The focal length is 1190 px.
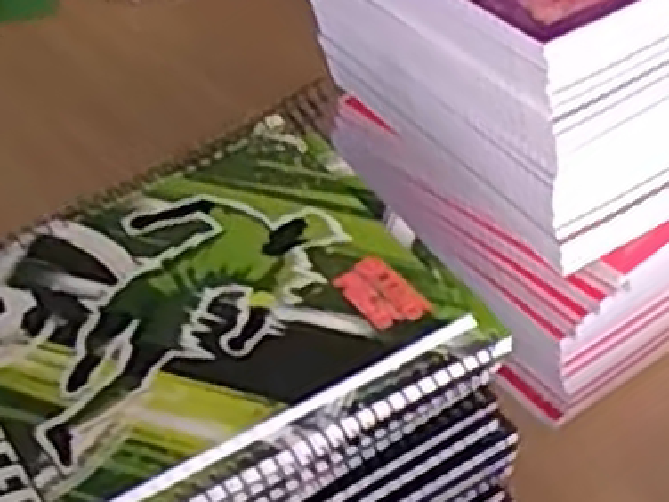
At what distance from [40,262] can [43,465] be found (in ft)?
0.358

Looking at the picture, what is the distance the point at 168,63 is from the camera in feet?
3.436

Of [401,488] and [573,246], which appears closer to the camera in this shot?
[401,488]

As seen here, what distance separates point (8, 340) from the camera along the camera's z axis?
0.468m

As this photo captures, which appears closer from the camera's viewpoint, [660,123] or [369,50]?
[660,123]

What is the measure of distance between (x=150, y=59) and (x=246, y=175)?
1.808ft

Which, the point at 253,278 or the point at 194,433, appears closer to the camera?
the point at 194,433

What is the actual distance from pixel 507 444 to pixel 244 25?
1.981ft

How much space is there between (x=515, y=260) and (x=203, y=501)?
0.824ft

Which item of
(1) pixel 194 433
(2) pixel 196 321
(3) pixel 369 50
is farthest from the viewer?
(3) pixel 369 50

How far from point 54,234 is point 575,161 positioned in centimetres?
22.2

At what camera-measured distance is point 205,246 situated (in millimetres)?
496

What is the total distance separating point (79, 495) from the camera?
0.404 meters

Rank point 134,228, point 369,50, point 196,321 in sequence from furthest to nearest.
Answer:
1. point 369,50
2. point 134,228
3. point 196,321

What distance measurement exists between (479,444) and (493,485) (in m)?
0.029

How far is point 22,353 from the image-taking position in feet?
1.517

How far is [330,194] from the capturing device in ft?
1.674

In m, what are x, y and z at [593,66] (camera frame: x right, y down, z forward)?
(0.106, -0.076, 0.484)

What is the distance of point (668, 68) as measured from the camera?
0.514m

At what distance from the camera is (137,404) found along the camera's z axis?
0.431m

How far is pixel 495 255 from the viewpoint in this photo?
0.615 metres

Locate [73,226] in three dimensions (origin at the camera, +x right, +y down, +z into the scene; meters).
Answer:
(-0.108, -0.009, 0.511)

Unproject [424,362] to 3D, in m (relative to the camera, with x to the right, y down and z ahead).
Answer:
(0.033, 0.041, 0.439)
